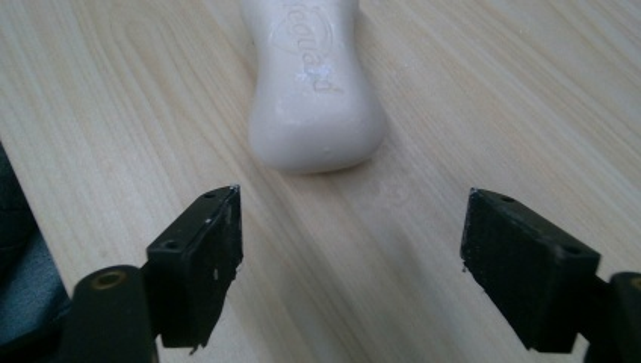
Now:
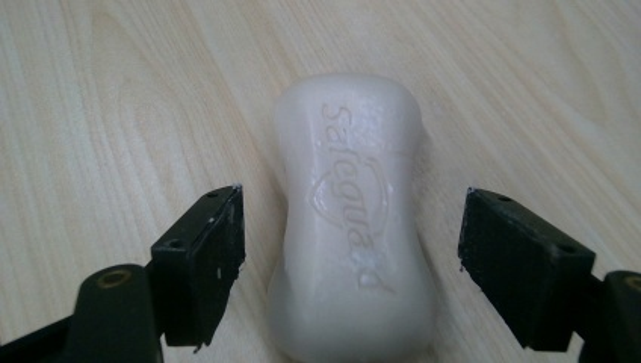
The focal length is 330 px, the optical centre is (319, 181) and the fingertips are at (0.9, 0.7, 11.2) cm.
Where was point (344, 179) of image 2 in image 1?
[296, 23]
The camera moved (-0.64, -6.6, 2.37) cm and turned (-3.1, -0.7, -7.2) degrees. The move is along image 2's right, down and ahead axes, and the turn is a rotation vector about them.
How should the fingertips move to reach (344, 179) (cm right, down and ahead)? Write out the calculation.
Match in image 1: (296, 23)
Lens distortion: small
Without the rotation = (296, 23) rotated by (3.1, 0.7, 7.2) degrees = (321, -1)
Shift in y = -1 - 179 = -180 px
Pixels from centre = -1 - 181 = -182 px
Depth = (focal length · move down - pixels from centre · move ahead) / shift = (330 · (-6.6) - (-182) · 2.37) / (-180) = (-2178 - (-431.34)) / (-180) = -1746.66 / (-180) = 9.7 cm
Right of the camera = (x - centre x) · depth / focal length = (344 - 319) · 9.7 / 330 = 0.7 cm
Down from the camera = (y - centre y) · depth / focal length = (179 - 181) · 9.7 / 330 = -0.1 cm
Offset = (right, down, depth) - fingertips = (0.7, -0.1, 9.7) - (0.9, 0.7, 11.2) = (-0.2, -0.8, -1.5) cm
Between the fingers? maybe
